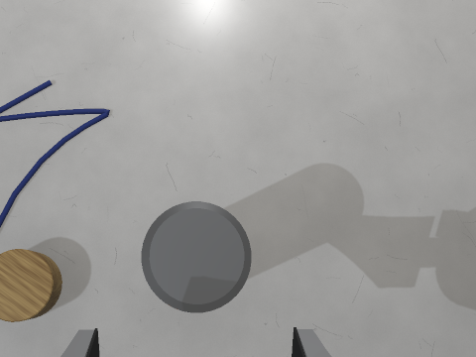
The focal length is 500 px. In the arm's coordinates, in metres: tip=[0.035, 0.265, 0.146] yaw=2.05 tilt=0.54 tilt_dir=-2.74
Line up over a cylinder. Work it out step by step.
Cylinder: at (20, 285)
Spot straight below the gripper: (184, 316)
Error right in the image ≈ -0.109 m
Error up in the image ≈ 0.023 m
Image right, in the arm's axes = (cos(yaw), sin(yaw)) = (cos(2.05), sin(2.05)) = (-0.461, 0.887)
Image up, in the arm's axes = (-sin(yaw), cos(yaw)) = (-0.887, -0.461)
Move = error right · image right + error up · image up = -0.109 · (-0.461, 0.887) + 0.023 · (-0.887, -0.461) = (0.030, -0.107) m
Target = tip + move = (0.035, 0.265) + (0.030, -0.107) = (0.065, 0.158) m
Distance to move = √(0.030² + (-0.107)²) = 0.111 m
Lined up to begin with (within 0.02 m)? 0.111 ≥ 0.02, so no
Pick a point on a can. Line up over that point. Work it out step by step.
Can: at (196, 257)
Spot straight below the gripper: (184, 316)
Error right in the image ≈ 0.003 m
Error up in the image ≈ 0.034 m
Image right, in the arm's axes = (cos(yaw), sin(yaw)) = (cos(2.05), sin(2.05)) = (-0.461, 0.887)
Image up, in the arm's axes = (-sin(yaw), cos(yaw)) = (-0.887, -0.461)
Move = error right · image right + error up · image up = 0.003 · (-0.461, 0.887) + 0.034 · (-0.887, -0.461) = (-0.032, -0.013) m
Target = tip + move = (0.035, 0.265) + (-0.032, -0.013) = (0.003, 0.252) m
Distance to move = √((-0.032)² + (-0.013)²) = 0.035 m
Lined up to begin with (within 0.02 m)? 0.035 ≥ 0.02, so no
